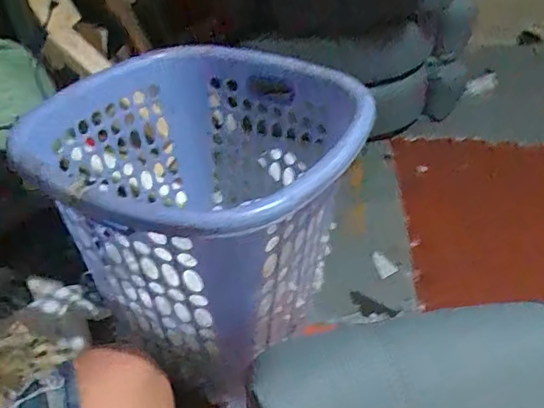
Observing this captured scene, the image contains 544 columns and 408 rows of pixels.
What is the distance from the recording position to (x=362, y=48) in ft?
3.81

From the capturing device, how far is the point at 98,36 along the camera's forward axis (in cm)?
132.0

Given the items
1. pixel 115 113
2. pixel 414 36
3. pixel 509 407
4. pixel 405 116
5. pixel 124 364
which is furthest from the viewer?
pixel 405 116

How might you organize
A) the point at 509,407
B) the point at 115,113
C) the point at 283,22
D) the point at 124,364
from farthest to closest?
the point at 283,22
the point at 115,113
the point at 124,364
the point at 509,407

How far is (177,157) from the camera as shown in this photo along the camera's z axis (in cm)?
91.3

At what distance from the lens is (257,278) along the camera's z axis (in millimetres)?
579

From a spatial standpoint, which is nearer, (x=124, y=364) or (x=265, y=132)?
(x=124, y=364)

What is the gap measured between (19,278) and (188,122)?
39.6 cm

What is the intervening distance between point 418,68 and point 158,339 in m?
0.95

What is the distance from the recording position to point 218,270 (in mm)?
557

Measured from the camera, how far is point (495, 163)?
1308 millimetres

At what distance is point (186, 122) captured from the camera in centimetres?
88.6

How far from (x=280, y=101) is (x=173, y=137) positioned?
8.44 inches

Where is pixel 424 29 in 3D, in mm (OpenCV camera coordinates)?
(356, -406, 1201)

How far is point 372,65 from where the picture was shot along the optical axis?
122.3 cm

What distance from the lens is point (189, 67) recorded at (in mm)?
801

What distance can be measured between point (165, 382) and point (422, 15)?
98.5 centimetres

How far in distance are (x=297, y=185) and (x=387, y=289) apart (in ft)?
1.88

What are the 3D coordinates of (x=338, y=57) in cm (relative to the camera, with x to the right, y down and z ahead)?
(15.1, -33.0, 115.5)

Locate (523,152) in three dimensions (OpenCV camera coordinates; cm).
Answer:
(64.0, -12.9, 129.2)

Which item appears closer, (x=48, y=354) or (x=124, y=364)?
(x=124, y=364)

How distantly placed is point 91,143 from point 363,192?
0.65 metres

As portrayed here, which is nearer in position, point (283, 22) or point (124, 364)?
point (124, 364)
